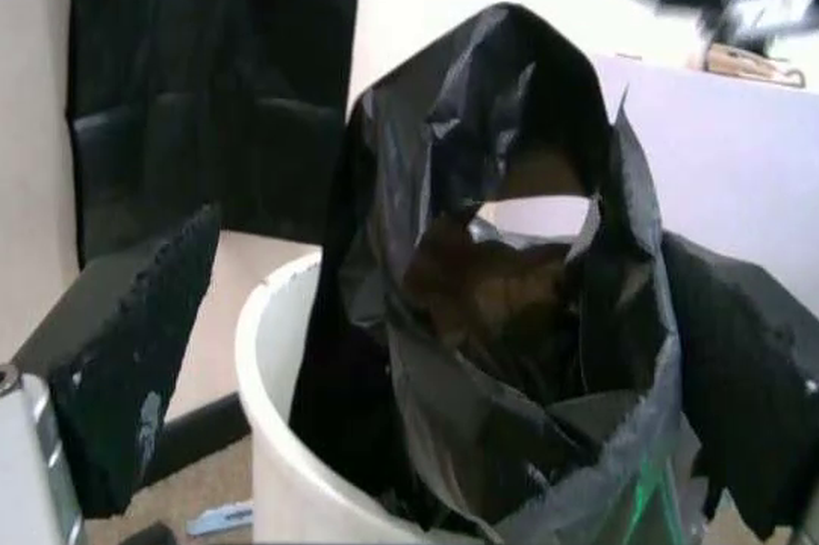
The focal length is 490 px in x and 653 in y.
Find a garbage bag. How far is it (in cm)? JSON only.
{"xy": [212, 26], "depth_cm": 44.2}
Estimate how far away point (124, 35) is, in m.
0.369
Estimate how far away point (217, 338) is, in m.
0.580
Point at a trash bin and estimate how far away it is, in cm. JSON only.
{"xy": [306, 503], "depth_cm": 21.4}
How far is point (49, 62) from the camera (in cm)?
39.3
